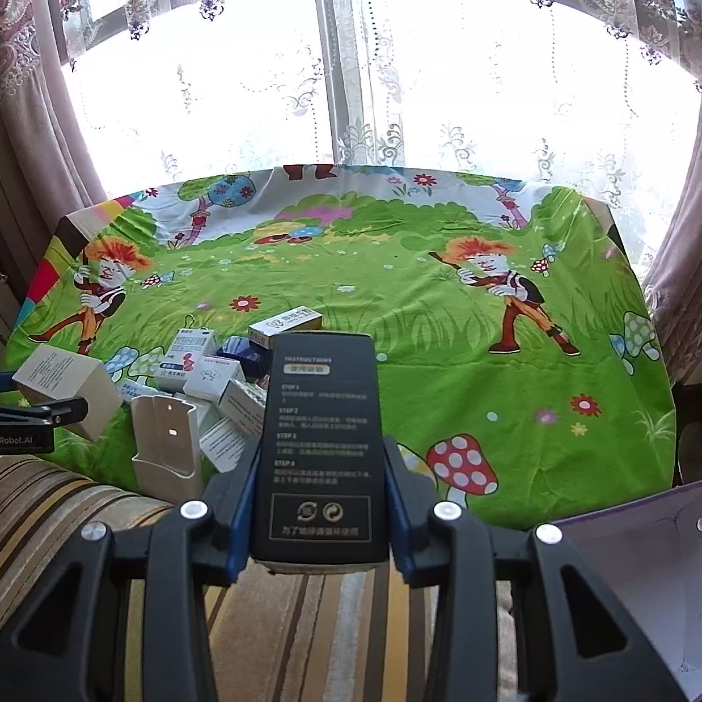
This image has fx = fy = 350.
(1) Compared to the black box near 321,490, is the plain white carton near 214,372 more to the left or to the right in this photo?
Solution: Left
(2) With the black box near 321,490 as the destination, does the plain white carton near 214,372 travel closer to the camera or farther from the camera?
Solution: Closer
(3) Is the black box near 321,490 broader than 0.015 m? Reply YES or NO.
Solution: YES
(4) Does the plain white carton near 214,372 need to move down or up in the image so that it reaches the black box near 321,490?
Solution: Down
